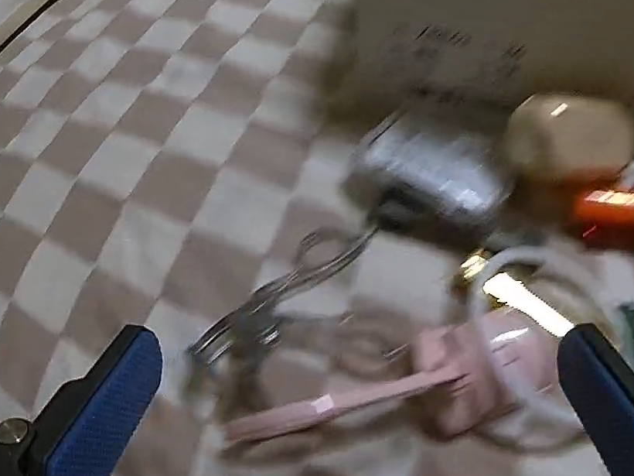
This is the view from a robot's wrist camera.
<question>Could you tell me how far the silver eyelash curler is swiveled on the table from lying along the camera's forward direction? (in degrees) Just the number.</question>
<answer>44</answer>
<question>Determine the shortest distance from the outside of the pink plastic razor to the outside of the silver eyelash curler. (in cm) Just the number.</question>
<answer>2</answer>
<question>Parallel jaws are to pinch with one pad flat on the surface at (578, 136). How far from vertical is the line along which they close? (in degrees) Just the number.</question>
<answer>45</answer>
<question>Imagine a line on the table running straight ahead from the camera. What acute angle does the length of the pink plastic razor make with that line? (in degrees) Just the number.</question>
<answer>88</answer>
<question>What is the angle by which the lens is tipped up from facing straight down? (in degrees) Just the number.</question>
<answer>33</answer>
